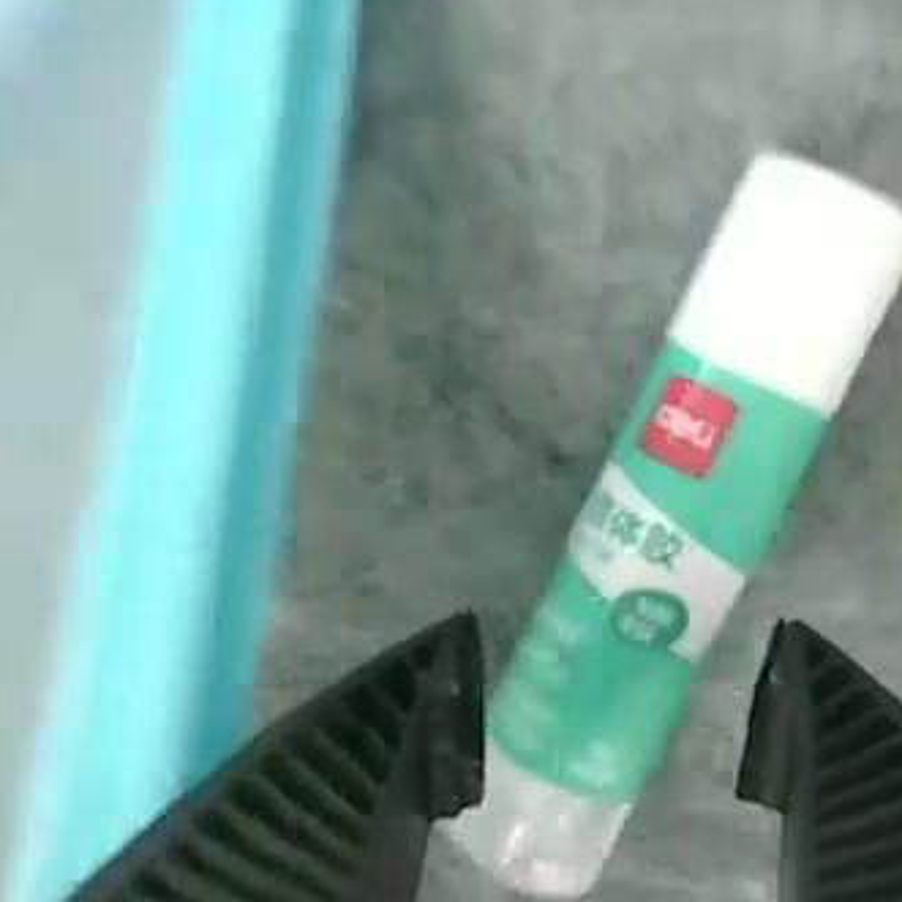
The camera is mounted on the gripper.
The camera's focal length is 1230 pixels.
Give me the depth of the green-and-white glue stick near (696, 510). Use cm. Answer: Close to 12.9 cm.
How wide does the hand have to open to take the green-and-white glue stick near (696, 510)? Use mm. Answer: Close to 20 mm.
